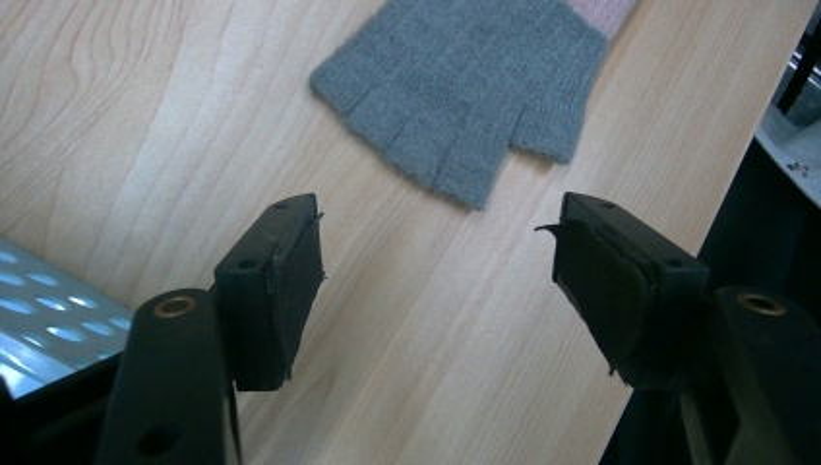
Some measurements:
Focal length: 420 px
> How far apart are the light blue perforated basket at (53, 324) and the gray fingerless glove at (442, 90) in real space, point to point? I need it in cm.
approx 16.4 centimeters
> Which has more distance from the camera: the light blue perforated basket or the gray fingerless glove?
The gray fingerless glove is deeper.
